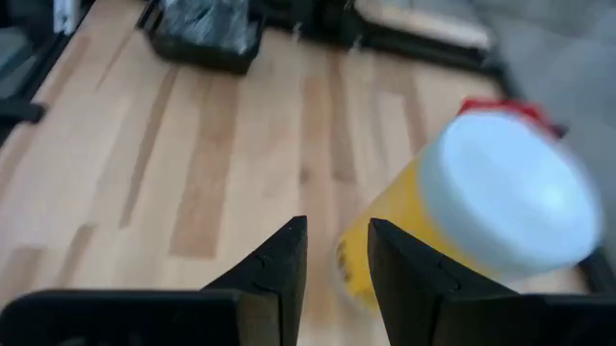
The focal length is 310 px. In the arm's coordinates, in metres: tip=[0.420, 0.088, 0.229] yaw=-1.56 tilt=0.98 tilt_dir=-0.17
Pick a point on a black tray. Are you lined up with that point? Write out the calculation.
Black tray: at (174, 49)
Spot straight below the gripper: (256, 327)
Offset right in the image ≈ -0.146 m
Offset up in the image ≈ 0.326 m
Image right, in the arm's axes = (cos(yaw), sin(yaw)) = (cos(-1.56), sin(-1.56)) = (0.011, -1.000)
Image up, in the arm's axes = (-sin(yaw), cos(yaw)) = (1.000, 0.011)
Move = offset right × image right + offset up × image up = -0.146 × (0.011, -1.000) + 0.326 × (1.000, 0.011) = (0.324, 0.150) m
Target = tip + move = (0.420, 0.088) + (0.324, 0.150) = (0.744, 0.238) m
Distance to move = √(0.324² + 0.150²) = 0.357 m
Lined up (within 0.02 m)? 0.357 ≥ 0.02, so no
